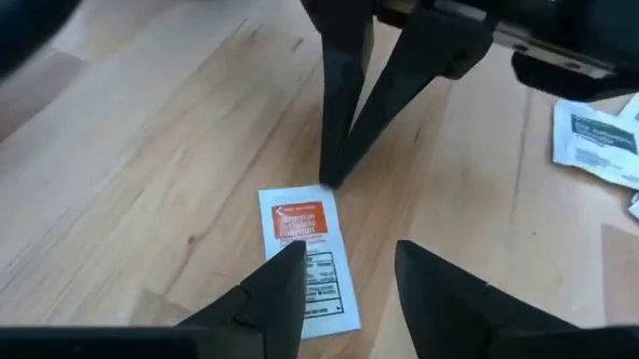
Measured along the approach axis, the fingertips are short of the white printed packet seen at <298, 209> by 4.8 centimetres.
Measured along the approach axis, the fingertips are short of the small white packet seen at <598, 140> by 10.3 centimetres.
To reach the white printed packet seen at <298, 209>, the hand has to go left.
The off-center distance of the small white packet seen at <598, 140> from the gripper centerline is 14.9 centimetres to the right.
